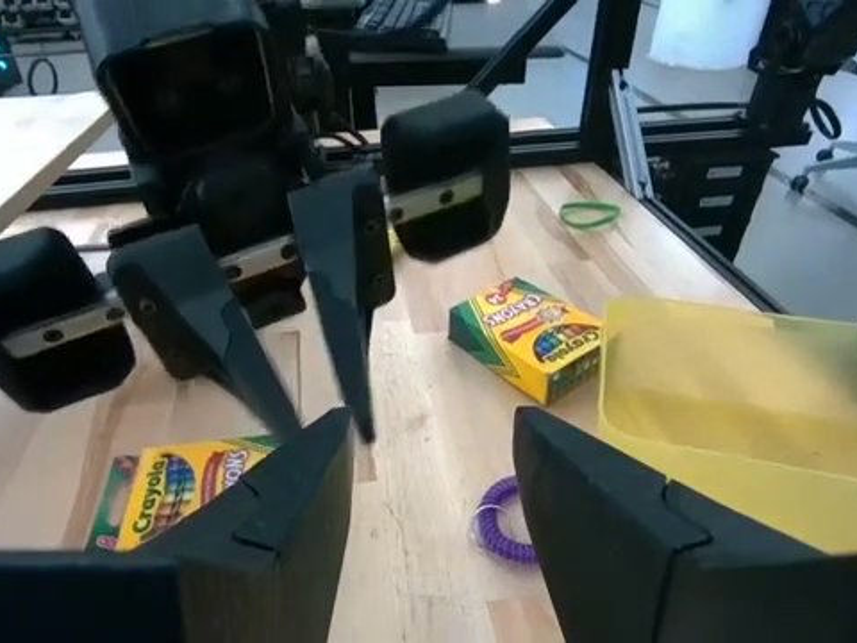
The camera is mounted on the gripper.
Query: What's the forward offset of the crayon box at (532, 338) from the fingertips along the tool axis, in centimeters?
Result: 27.5 centimeters
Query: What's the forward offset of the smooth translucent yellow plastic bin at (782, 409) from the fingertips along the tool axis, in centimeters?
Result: 23.3 centimeters
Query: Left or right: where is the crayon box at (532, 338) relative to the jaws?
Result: right
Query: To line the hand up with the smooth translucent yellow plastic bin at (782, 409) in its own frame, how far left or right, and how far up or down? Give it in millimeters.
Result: right: 245 millimeters, down: 120 millimeters
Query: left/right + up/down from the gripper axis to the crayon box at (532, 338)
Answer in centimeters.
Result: right: 9.0 centimeters, down: 8.8 centimeters
